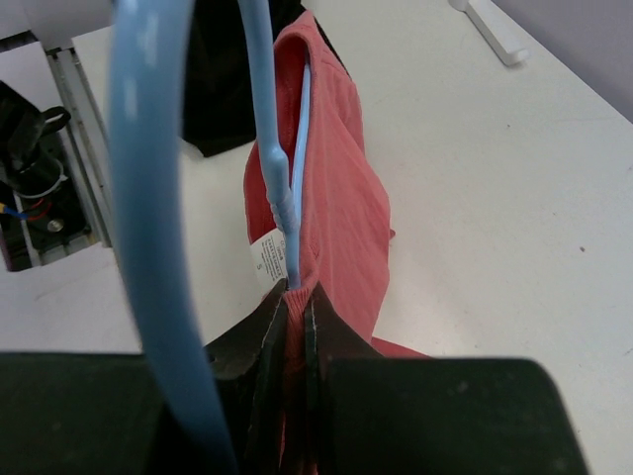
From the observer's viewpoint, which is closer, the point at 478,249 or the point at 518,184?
the point at 478,249

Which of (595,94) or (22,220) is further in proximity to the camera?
(595,94)

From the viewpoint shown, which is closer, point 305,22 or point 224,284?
point 305,22

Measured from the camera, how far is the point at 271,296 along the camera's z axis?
0.121 meters

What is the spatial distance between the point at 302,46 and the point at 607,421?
1.542ft

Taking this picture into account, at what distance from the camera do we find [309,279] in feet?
0.433

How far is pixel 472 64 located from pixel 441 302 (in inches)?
16.31

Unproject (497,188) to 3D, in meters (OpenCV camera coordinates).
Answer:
(0.247, -0.075, 0.526)

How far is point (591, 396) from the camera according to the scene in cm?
41.2

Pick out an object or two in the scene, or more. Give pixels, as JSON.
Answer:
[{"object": "hanger wire", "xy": [269, 130]}]

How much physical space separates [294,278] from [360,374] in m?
0.101

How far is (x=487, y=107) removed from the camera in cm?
58.9

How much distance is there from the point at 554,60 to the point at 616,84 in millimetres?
100

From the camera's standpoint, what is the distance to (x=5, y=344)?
1.435 ft

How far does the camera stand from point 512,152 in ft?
1.810

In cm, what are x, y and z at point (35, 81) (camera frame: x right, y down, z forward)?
(-45.0, -25.8, 61.1)

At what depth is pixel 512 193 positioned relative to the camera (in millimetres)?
522

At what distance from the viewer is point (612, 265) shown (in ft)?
1.565
